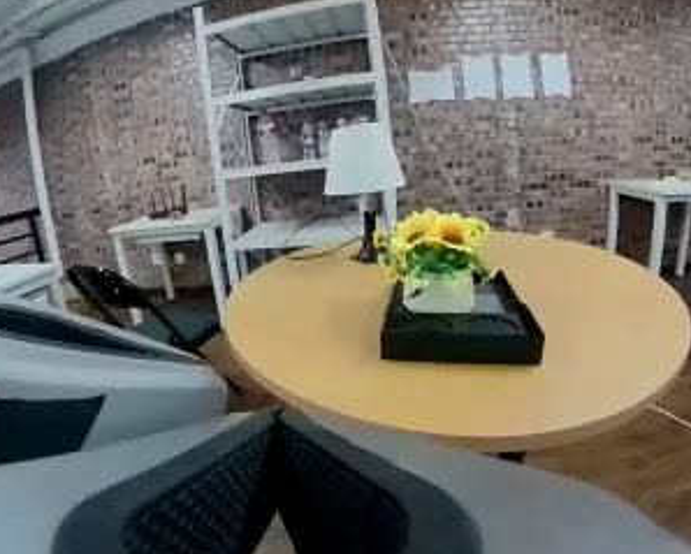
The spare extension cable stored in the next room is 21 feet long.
**Question:** Determine whether the spot at pixel (513, 311) or the spot at pixel (193, 290) is closer to the camera. Tell me briefly.
**Answer:** Looks like the spot at pixel (513, 311).

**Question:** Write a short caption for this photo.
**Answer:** Sunflowers and a lamp on a round table

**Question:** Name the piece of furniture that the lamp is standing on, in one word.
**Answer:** Table

**Question:** Is the tray at (467, 332) or the flower at (437, 237) the nearer one? Tell me briefly.
**Answer:** The closer one is the tray.

**Question:** If I'm looking through this camera, how far away is the spot at pixel (434, 265)? Tell me briefly.
**Answer:** It's 53.4 cm away.

**Question:** Find the real distance, not the image one, between the tray at (467, 332) and the flower at (437, 237). Tell me briefly.
**Answer:** That's roughly 16.7 cm.

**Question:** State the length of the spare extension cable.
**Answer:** The spare extension cable is 21 feet long.

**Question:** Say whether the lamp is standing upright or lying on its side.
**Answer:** The lamp is standing upright.

